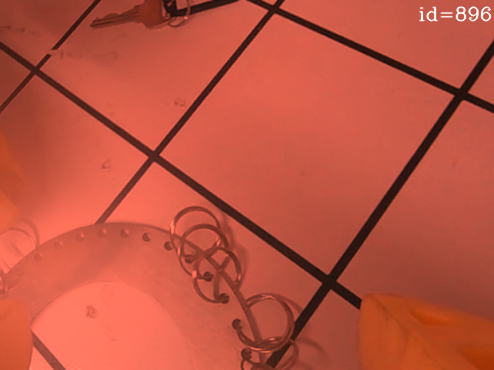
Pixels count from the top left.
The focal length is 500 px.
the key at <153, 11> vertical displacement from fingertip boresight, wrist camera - Up by 0.5 inches.
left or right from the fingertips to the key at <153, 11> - Left.
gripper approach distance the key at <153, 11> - 8.5 inches.
